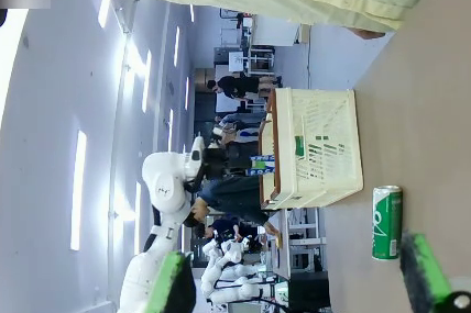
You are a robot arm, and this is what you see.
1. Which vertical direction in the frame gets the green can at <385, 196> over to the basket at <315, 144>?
up
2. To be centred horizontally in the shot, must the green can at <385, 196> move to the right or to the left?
left
